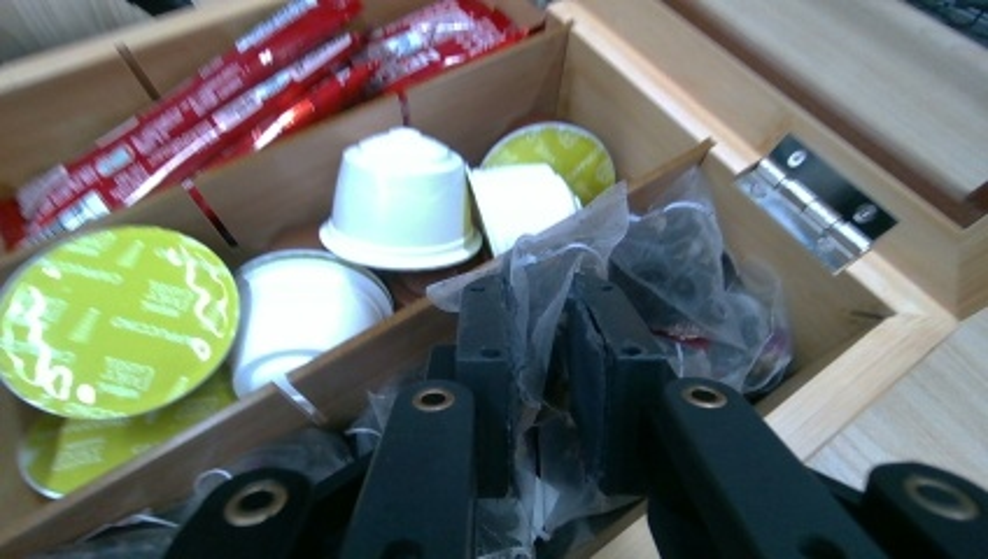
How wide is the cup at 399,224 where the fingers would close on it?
4.1 centimetres.

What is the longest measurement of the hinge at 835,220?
3.8 centimetres.

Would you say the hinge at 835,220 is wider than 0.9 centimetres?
Yep.

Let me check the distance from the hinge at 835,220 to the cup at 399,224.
12.4 centimetres.

